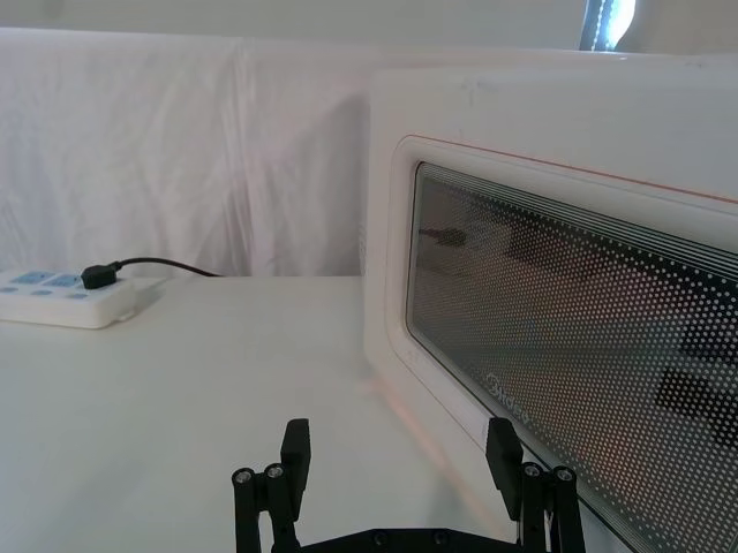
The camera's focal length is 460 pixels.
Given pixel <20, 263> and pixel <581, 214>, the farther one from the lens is pixel <20, 263>.
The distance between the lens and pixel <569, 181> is 7.4 inches.
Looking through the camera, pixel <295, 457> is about 6.3 inches away.
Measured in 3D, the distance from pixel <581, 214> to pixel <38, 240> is 28.7 inches.
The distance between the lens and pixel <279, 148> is 24.8 inches.
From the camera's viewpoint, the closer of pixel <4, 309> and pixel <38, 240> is pixel <4, 309>.
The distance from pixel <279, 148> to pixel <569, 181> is 19.9 inches.
